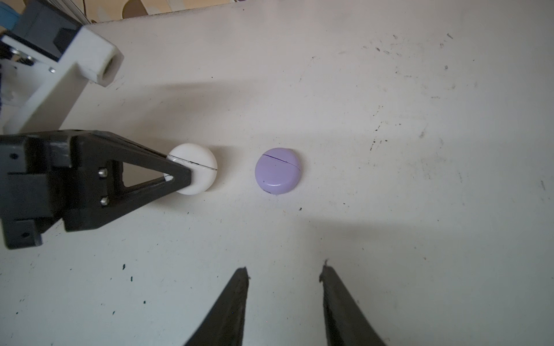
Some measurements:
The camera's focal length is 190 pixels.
### I'd like to know the distance between pixel (501,195) and the lavender case at (277,171). Report lengths in centimetres.
20.2

### Pixel (91,282) vs pixel (487,52): is the first one nearer the camera?
yes

### Estimate how far from the lens the lavender case at (277,171) is. Report lengths in centimetres.
19.9

### 7 centimetres — is pixel (501,195) closer than that to the camera?
no

### Guess how far pixel (419,282) is from the lens. Report lengths in centimetres.
15.3

### Can you tell how far pixel (230,143) is from the camera (centimetres)?
25.4

### Is pixel (367,18) nearer the camera than pixel (238,180), or is it the reverse?
pixel (238,180)

### Not the pixel distance, the real one: how far is pixel (487,52) from pixel (91,282) (centimetres)?
53.0

